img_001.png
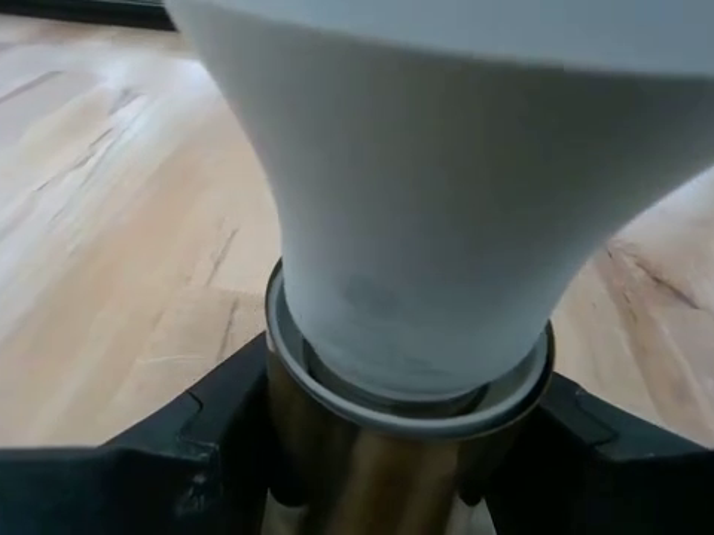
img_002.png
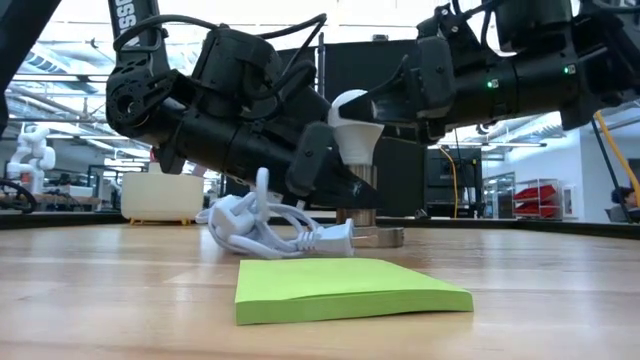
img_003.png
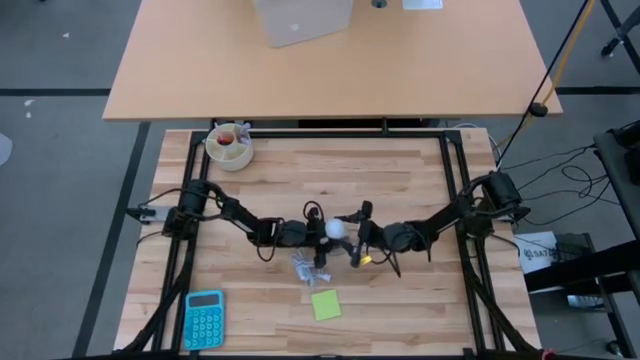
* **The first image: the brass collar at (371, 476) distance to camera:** 0.07 m.
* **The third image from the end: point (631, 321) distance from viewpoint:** 0.18 m.
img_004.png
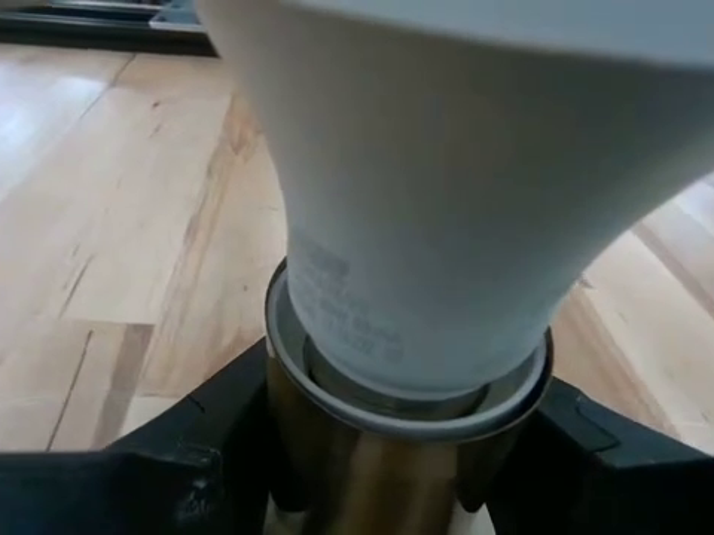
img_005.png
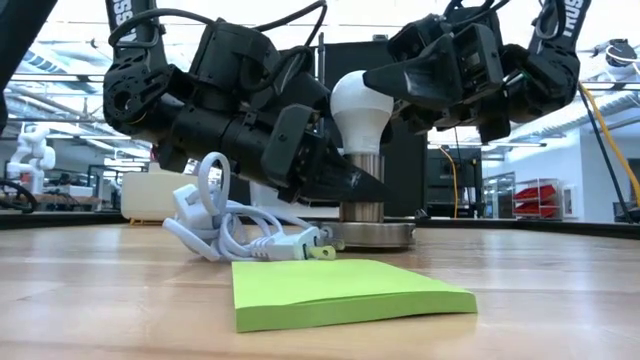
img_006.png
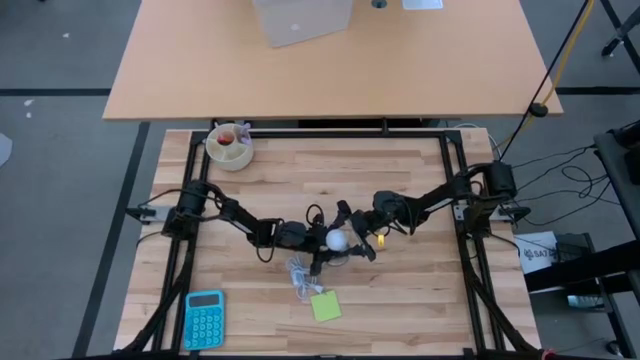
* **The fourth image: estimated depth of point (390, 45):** 0.04 m.
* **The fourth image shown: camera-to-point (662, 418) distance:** 0.16 m.
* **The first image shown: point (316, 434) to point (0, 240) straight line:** 0.19 m.
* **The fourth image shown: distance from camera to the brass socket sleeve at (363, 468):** 0.07 m.
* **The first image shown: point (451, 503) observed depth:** 0.07 m.
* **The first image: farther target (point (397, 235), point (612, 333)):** Point (612, 333).
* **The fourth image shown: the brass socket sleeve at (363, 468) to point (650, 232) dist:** 0.25 m.
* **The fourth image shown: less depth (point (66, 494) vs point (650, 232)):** Point (66, 494).
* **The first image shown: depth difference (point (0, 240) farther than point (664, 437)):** 0.12 m.
